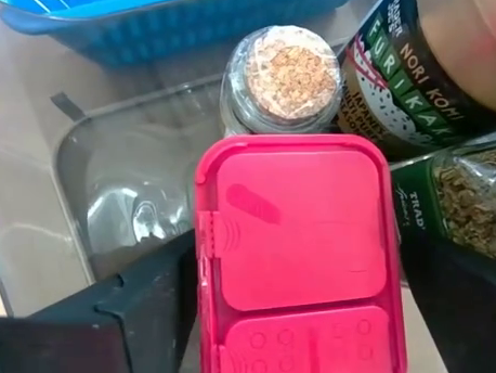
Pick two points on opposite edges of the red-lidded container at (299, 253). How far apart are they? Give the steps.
Physical span ≈ 4.6 cm
Opposite edges: (197, 264), (397, 255)
Span in pixels = √((397 - 197)² + (264 - 255)²) = 200 px
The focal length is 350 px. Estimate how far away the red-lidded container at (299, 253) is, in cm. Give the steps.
Depth = focal length × physical span / span in pixels = 350 × 4.6 / 200 = 8.0 cm
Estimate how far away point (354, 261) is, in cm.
8.0
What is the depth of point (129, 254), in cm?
15.1
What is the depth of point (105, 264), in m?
0.149
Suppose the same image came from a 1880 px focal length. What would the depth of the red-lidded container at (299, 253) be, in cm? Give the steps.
Depth = focal length × physical span / span in pixels = 1880 × 4.6 / 200 = 43.2 cm
